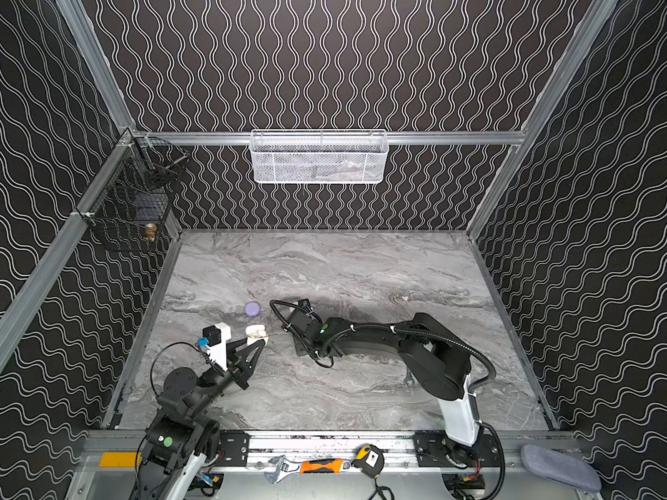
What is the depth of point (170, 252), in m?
1.23
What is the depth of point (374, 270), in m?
1.12
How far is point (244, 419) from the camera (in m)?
0.81
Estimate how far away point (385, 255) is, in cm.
116.1
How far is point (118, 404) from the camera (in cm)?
85.9
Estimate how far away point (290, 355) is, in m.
0.92
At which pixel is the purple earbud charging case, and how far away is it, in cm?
(252, 309), 100.4 cm
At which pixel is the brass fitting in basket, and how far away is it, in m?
(149, 228), 0.832 m
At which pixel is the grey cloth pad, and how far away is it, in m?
(562, 468), 0.713 m
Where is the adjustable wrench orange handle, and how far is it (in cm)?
(285, 468), 73.3 cm
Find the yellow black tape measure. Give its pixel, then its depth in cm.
(369, 459), 72.1 cm
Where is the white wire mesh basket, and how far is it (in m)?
(283, 157), 1.038 m
